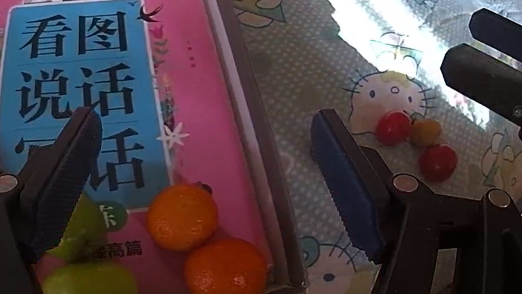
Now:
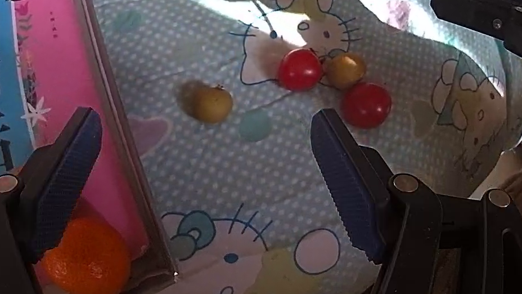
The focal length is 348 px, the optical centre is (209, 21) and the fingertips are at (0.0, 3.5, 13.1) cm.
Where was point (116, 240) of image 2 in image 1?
[258, 258]
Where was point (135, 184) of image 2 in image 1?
[269, 211]
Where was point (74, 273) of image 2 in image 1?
[217, 285]
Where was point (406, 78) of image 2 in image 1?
[466, 144]
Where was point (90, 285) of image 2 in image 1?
out of view
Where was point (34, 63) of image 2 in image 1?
[172, 88]
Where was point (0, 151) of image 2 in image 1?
[131, 169]
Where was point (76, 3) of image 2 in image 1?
[214, 37]
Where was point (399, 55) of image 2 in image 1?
[462, 124]
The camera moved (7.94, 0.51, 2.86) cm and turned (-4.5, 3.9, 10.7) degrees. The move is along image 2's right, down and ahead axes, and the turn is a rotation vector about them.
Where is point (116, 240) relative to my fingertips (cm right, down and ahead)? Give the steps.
Same point in image 1: (258, 258)
Lens distortion: too large to triangulate
Depth by eye ≈ 13.0 cm
Right of the camera ≈ -4.2 cm
Down from the camera ≈ 9.9 cm
Offset = (right, down, depth) - fingertips = (-4.2, 9.9, 13.0) - (0.0, 3.5, 13.1) = (-4.2, 6.4, -0.1) cm
Would closing now pinch that exact spot? no
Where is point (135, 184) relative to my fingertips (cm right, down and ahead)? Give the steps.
Same point in image 1: (269, 211)
Lens distortion: too large to triangulate
Depth by eye ≈ 16.3 cm
Right of the camera ≈ -3.8 cm
Down from the camera ≈ 8.4 cm
Offset = (right, down, depth) - fingertips = (-3.8, 8.4, 16.3) - (0.0, 3.5, 13.1) = (-3.8, 4.9, 3.2) cm
Would closing now pinch that exact spot? no
